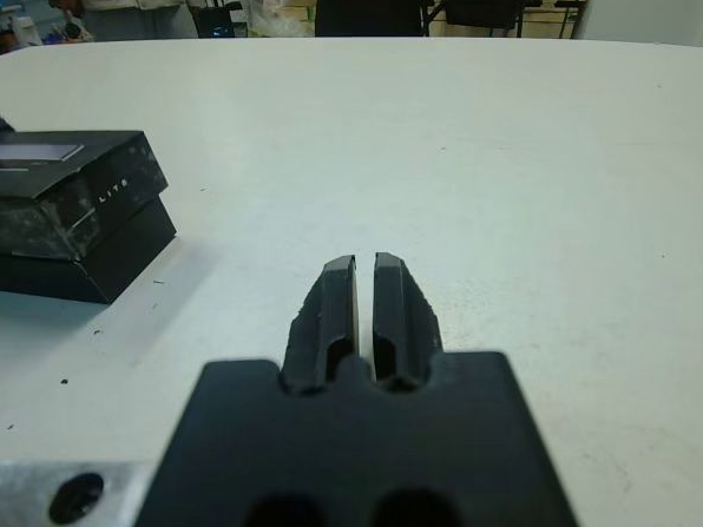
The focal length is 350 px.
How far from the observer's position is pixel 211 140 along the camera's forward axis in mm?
267

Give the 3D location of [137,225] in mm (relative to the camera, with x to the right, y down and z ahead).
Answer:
(-88, -15, 148)

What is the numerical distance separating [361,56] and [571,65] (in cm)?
25.2

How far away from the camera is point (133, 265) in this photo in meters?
0.146

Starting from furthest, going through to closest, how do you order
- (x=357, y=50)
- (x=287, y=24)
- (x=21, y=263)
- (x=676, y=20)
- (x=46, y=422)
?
1. (x=287, y=24)
2. (x=676, y=20)
3. (x=357, y=50)
4. (x=21, y=263)
5. (x=46, y=422)

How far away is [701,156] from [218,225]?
11.25 inches

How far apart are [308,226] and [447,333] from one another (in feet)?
0.282

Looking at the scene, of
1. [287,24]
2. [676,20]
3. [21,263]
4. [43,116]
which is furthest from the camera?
[287,24]

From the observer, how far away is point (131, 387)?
107 millimetres

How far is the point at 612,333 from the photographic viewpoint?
112mm

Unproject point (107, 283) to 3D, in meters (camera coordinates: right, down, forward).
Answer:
(-0.092, 0.008, 0.135)

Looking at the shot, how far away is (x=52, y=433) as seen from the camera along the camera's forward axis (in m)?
0.097

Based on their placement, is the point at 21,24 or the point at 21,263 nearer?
the point at 21,263

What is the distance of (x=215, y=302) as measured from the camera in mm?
134

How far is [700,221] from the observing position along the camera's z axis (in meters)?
0.155

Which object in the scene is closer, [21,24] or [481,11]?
[481,11]

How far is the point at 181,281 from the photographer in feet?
0.475

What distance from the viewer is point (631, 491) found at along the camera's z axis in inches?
3.03

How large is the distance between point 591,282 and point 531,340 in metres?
0.041

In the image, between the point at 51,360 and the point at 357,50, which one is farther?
the point at 357,50

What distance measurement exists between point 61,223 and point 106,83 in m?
0.422

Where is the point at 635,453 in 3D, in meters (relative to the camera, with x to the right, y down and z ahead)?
(0.072, 0.048, 0.083)

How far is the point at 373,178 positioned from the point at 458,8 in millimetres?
2128
